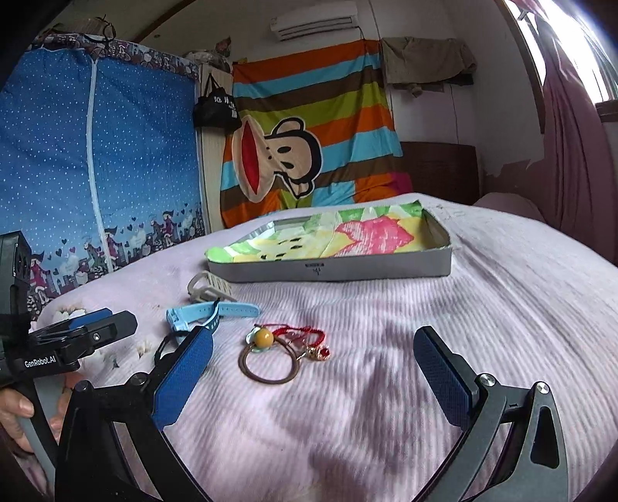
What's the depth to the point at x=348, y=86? I'd estimate 1.45 m.
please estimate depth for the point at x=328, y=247 0.40 m or so.
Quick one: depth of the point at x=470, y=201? Approximately 1.45 m.
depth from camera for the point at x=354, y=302 Close to 0.24 m.
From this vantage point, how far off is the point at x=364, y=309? 0.23 m or so.
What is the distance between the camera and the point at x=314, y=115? That's 1.55 m.
